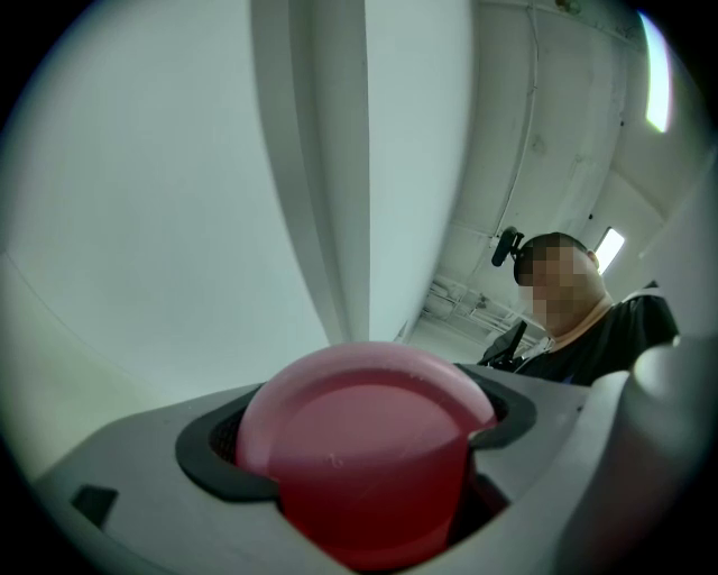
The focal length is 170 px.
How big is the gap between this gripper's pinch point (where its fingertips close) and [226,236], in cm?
41.4

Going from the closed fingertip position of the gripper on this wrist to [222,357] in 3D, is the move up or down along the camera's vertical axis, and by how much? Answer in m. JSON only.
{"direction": "down", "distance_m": 0.162}

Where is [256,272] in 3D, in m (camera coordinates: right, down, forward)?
(-0.291, -0.041, 0.421)

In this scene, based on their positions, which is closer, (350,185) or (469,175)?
(350,185)

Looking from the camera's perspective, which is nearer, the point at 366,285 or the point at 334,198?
the point at 334,198

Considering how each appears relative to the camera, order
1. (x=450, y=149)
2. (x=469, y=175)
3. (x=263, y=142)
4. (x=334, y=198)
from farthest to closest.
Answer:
(x=469, y=175)
(x=450, y=149)
(x=334, y=198)
(x=263, y=142)

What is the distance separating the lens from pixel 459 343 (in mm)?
2645

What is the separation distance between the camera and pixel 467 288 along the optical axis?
2143 millimetres

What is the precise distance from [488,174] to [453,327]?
246.1 centimetres

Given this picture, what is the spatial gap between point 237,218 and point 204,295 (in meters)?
0.200

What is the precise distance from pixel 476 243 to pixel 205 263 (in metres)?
2.270

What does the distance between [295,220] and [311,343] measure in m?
0.582

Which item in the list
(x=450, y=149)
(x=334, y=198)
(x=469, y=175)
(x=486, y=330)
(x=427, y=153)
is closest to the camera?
(x=334, y=198)

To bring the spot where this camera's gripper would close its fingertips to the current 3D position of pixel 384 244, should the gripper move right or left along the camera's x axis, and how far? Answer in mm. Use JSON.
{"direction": "right", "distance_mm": 69}

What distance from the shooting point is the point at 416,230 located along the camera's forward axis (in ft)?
2.703

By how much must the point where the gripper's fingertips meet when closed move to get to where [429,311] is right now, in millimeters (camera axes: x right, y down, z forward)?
(1202, 392, 2825)

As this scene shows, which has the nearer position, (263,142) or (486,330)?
(263,142)

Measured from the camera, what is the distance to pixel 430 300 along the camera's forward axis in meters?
2.736

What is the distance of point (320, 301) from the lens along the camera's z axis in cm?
72.3

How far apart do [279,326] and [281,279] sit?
0.187 m

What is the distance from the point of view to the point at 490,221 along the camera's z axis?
1506 millimetres

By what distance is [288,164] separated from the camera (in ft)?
1.168

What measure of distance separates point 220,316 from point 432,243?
4.565 ft

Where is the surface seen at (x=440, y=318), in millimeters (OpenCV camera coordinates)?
(1395, 560, 2850)

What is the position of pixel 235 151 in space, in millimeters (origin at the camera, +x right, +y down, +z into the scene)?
(-263, -281, 243)

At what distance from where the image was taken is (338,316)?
2.969 feet

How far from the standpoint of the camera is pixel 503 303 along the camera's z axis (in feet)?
6.852
